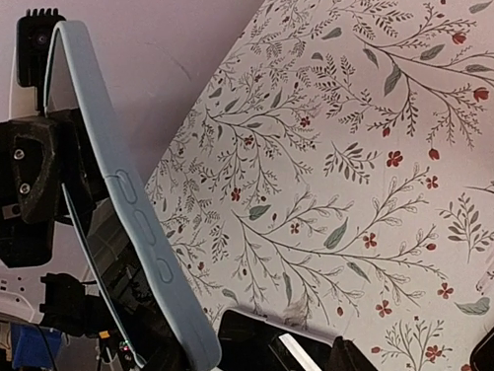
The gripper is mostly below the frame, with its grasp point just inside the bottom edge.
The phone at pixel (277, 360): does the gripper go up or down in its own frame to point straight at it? Move down.
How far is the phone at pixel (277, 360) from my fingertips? My estimate: 0.228 metres.
